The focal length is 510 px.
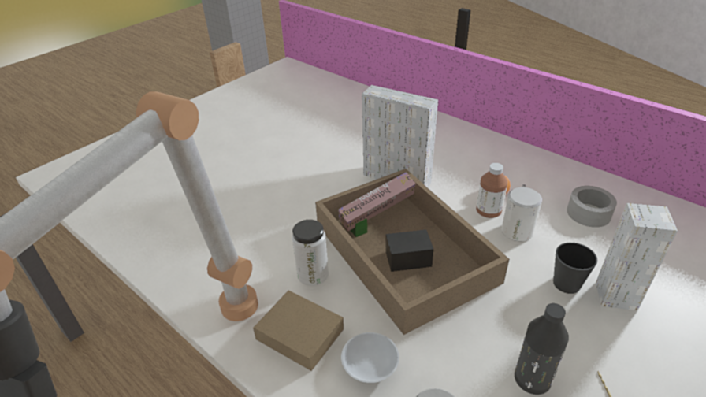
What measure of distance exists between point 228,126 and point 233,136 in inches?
2.78

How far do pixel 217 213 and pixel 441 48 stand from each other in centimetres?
98.0

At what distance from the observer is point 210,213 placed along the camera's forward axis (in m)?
0.86

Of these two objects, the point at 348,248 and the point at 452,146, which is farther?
the point at 452,146

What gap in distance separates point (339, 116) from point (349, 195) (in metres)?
0.51

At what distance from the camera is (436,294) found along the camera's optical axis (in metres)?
0.98

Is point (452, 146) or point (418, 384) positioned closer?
point (418, 384)

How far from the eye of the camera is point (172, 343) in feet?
6.72

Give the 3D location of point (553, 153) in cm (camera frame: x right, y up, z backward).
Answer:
(58.0, 12.9, -147.6)

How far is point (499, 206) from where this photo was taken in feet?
4.09

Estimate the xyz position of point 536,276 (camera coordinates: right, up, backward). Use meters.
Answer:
(0.401, -0.171, -1.111)

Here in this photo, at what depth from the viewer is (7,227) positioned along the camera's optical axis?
1.929ft

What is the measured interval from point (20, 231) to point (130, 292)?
5.952 feet

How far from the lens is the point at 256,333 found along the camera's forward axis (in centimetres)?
98.6

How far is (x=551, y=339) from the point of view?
81.0 centimetres

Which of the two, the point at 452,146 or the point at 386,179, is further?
the point at 452,146

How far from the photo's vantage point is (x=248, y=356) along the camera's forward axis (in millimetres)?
975
